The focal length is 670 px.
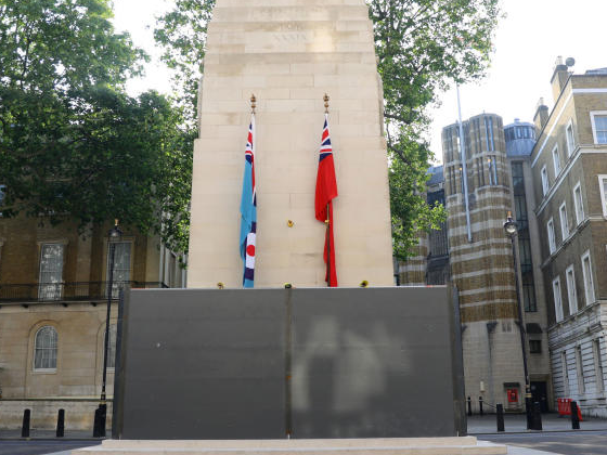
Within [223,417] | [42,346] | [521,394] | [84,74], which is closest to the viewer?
[223,417]

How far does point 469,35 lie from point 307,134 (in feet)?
50.8

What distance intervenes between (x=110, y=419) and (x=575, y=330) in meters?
24.2

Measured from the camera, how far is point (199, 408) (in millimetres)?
9537

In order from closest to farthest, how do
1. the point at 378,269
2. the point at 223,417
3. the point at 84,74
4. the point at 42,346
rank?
the point at 223,417, the point at 378,269, the point at 84,74, the point at 42,346

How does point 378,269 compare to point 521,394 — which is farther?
point 521,394

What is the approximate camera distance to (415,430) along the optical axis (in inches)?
375

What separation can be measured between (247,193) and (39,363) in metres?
23.7

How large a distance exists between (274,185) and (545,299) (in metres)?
36.4

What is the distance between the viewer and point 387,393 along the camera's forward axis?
962cm

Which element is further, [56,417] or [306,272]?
[56,417]

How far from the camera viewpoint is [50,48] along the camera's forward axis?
23.1 meters

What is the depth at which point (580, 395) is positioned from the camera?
114 ft

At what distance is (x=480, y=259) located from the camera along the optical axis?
1882 inches

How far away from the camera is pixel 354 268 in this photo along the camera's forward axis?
11829mm

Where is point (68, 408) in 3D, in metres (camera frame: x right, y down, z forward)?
(-8.28, 6.40, 23.93)

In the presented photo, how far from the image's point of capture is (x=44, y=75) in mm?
23284

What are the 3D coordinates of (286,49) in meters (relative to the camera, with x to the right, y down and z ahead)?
(-0.33, -3.52, 13.09)

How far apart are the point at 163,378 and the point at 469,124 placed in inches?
1745

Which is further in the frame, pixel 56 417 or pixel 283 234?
pixel 56 417

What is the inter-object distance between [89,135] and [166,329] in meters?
18.5

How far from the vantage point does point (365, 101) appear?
41.7 ft

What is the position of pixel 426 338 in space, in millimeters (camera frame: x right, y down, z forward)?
(1791, 1612, 9804)
